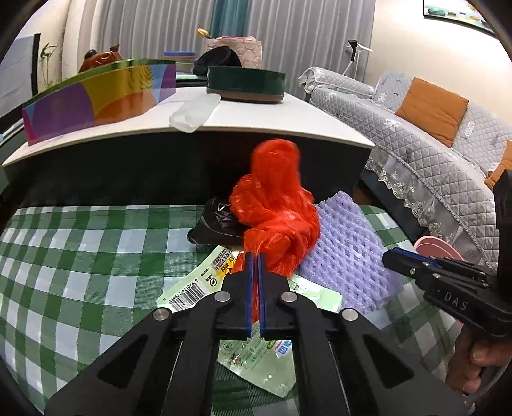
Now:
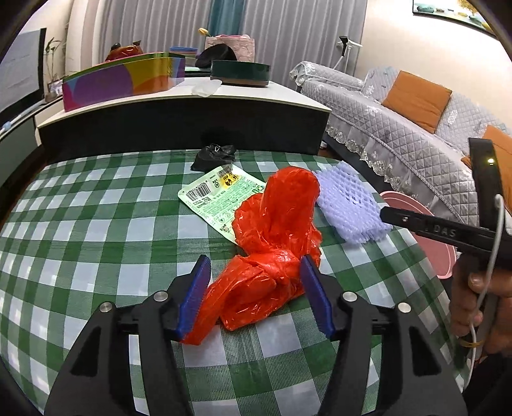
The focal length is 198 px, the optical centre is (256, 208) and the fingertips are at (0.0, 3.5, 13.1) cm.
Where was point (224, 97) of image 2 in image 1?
[220, 130]
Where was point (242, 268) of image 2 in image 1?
out of view
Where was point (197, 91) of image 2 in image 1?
[177, 120]
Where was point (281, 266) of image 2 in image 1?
out of view
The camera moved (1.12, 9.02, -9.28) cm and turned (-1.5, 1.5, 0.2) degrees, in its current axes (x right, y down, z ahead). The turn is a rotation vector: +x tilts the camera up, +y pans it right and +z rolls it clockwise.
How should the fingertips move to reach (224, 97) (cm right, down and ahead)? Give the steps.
Match in image 1: (220, 130)
Lens distortion: too large to triangulate
Depth by eye ~ 26.5 cm
Right of the camera ~ -4.8 cm
Down from the camera ~ -17.0 cm
Offset = (right, down, depth) - fingertips = (-4.8, -17.0, 26.5) - (0.0, 3.5, 13.1) = (-4.8, -20.5, 13.4) cm
Would the fingertips close on that exact spot? no
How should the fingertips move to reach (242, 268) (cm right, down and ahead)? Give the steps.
Match in image 1: out of view, so can't triangulate
Depth by eye ~ 11.7 cm
Right of the camera ~ -0.8 cm
Down from the camera ~ 3.7 cm
Offset = (right, down, depth) - fingertips = (-0.8, 3.7, 11.7) - (0.0, 3.5, 13.1) = (-0.8, 0.2, -1.4) cm
Would the fingertips close on that exact spot? yes
